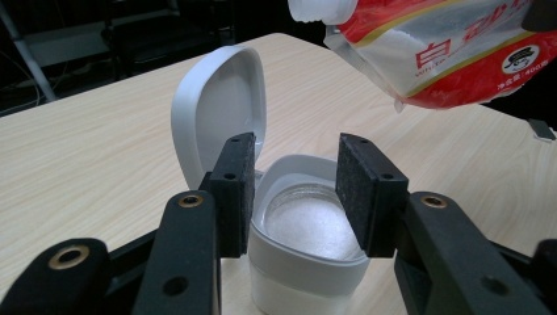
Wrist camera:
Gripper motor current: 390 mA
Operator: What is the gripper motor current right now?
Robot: 390 mA
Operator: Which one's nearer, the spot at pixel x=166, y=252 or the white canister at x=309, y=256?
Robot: spot at pixel x=166, y=252
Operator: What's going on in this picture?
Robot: A black gripper is positioned around an open white container on a wood-grain table, with a red and white bag with a white spout held above it.
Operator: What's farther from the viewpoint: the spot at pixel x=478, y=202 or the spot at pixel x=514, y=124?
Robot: spot at pixel x=514, y=124
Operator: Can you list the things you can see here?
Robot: Open white container, red bag, table, black gripper
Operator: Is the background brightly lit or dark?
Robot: Dark
